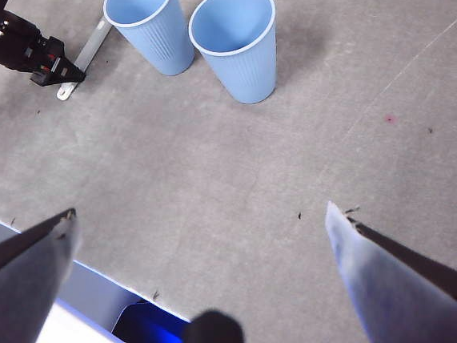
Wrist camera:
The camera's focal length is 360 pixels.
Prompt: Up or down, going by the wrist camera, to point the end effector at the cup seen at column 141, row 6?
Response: Up.

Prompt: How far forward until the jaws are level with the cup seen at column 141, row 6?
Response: 35.5 centimetres.

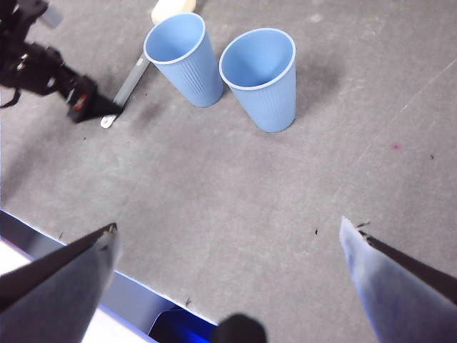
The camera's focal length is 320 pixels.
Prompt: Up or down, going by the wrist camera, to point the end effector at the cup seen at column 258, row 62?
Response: Up.

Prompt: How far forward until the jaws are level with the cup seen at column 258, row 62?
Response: 29.2 centimetres.

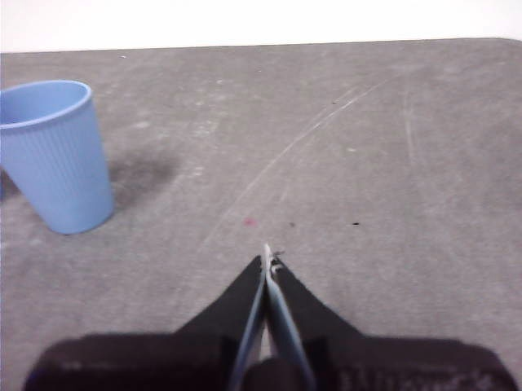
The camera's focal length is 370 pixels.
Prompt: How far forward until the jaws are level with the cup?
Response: 13.4 centimetres.

